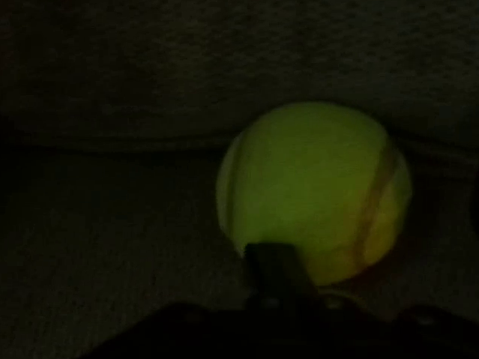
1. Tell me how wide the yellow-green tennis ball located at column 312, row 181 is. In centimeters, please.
5.8
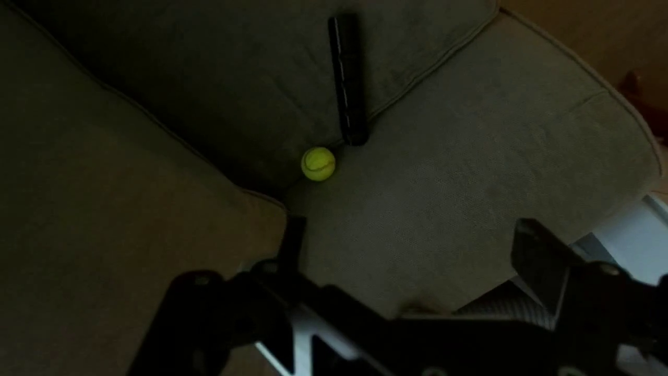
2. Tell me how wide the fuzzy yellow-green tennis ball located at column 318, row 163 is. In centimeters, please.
6.3
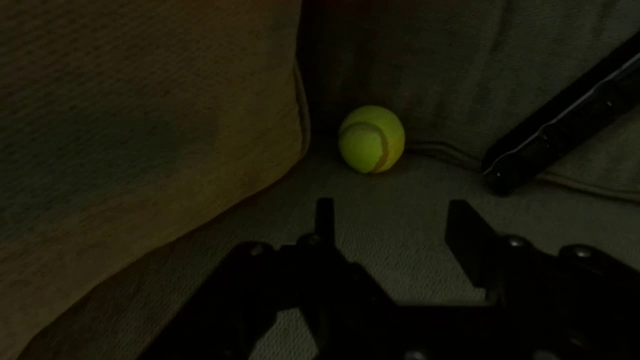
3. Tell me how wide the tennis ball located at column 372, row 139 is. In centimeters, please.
6.0
